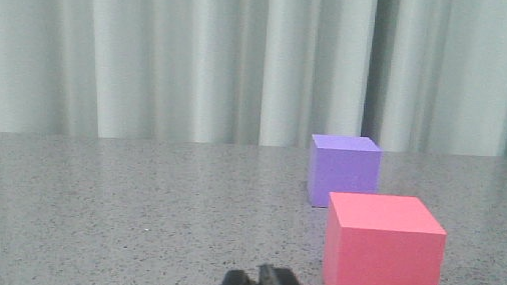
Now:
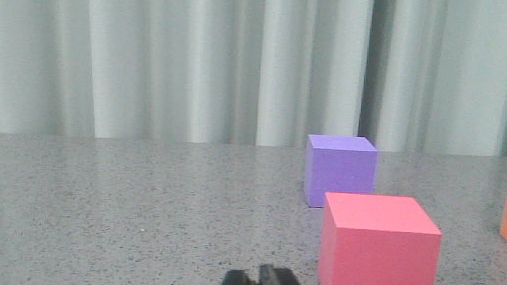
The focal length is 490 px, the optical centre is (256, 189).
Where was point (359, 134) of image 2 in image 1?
[362, 134]
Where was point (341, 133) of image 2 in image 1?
[344, 133]
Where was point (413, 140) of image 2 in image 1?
[416, 140]
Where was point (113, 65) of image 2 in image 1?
[117, 65]
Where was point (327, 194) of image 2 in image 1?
[331, 194]
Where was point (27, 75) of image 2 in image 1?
[31, 75]
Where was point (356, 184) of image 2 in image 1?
[359, 184]
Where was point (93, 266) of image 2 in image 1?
[98, 265]
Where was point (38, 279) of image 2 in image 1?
[43, 278]
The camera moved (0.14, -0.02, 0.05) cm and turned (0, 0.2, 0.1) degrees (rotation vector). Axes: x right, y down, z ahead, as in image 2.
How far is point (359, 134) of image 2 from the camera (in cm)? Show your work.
In image 1: (362, 134)
Lens distortion: small
Corrected for the turn = (362, 134) rotated by (0, -0.2, -0.1) degrees = (360, 134)
Parallax in x = 360 - 359 = 1 px, too small to triangulate
Depth ≈ 75.2 cm
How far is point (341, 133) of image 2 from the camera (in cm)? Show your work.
In image 1: (344, 133)
Lens distortion: small
Corrected for the turn = (344, 133) rotated by (0, -0.2, -0.1) degrees = (342, 133)
Parallax in x = 342 - 341 = 1 px, too small to triangulate
Depth ≈ 71.6 cm
